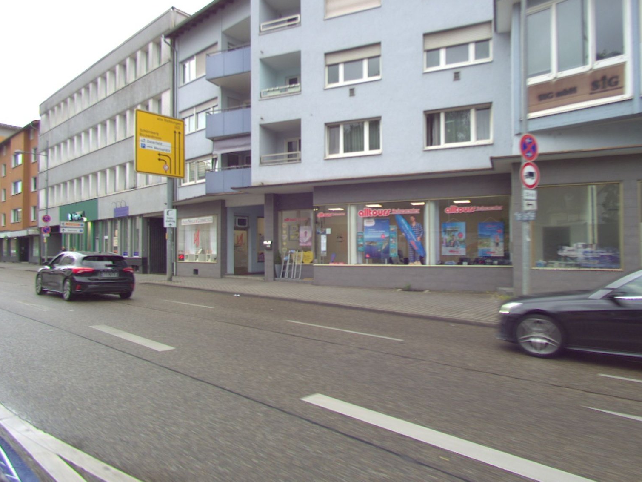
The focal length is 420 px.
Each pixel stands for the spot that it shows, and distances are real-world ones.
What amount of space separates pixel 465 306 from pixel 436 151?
615 centimetres

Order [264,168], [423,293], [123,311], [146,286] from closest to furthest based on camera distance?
[123,311] → [146,286] → [423,293] → [264,168]

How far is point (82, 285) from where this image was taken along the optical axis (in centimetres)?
1148

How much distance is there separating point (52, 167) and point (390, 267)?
1401 inches

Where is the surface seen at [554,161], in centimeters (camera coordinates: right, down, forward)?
(667, -219, 1184)

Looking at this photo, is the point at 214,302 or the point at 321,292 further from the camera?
the point at 321,292

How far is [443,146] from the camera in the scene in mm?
14826

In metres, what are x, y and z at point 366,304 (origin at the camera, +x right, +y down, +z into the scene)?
(1.27, 1.73, 11.85)

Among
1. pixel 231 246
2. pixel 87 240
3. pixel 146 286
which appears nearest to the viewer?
pixel 146 286

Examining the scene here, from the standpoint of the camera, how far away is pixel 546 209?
13.8m

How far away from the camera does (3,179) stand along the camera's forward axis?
49.6 metres

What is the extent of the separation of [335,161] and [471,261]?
21.3ft

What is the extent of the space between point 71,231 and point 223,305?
2435 centimetres

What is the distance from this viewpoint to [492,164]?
559 inches

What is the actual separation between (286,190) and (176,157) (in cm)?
667

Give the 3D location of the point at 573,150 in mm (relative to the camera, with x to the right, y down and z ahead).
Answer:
(6847, -2382, 11256)

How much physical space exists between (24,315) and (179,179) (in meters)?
15.4

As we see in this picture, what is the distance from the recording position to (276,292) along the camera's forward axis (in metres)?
15.4

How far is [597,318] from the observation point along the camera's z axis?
562 centimetres

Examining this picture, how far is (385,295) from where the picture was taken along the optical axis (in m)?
13.7

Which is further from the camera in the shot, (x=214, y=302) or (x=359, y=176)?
(x=359, y=176)

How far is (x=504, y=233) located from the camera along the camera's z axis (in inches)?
551

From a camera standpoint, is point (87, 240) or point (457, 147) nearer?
point (457, 147)
